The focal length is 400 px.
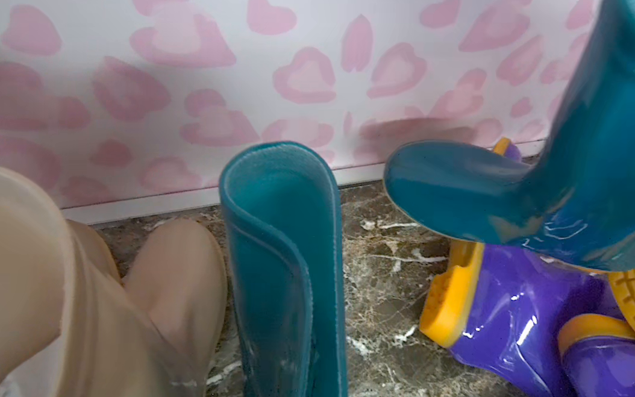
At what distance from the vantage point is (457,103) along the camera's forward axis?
461 millimetres

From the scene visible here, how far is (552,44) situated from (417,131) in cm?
17.0

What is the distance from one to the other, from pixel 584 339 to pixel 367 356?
21.2cm

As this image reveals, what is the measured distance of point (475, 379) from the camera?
0.383 m

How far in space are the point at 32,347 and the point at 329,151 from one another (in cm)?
33.3

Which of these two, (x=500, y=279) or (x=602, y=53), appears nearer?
(x=602, y=53)

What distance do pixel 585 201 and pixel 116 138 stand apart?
1.289 feet

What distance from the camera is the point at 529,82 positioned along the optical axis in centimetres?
45.1

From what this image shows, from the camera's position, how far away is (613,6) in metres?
0.133

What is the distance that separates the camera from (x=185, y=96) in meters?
0.394

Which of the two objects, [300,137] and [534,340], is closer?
[534,340]

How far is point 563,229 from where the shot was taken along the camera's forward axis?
0.192 metres

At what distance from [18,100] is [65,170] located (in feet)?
0.277

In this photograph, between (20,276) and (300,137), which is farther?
(300,137)

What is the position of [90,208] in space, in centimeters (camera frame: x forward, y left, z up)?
(48.9, 23.1, -1.4)

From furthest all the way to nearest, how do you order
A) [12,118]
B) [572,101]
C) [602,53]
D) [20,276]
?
1. [12,118]
2. [20,276]
3. [572,101]
4. [602,53]

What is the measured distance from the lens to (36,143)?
409 millimetres

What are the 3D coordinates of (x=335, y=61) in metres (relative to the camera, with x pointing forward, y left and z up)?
(0.387, -0.021, 0.114)

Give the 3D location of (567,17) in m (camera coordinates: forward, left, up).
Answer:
(0.383, -0.250, 0.170)

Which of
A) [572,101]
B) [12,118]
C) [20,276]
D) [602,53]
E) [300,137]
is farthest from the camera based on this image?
[300,137]

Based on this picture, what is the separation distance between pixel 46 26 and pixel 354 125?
25.8cm

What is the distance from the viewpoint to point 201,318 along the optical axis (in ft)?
1.189

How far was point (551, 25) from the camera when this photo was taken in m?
0.388
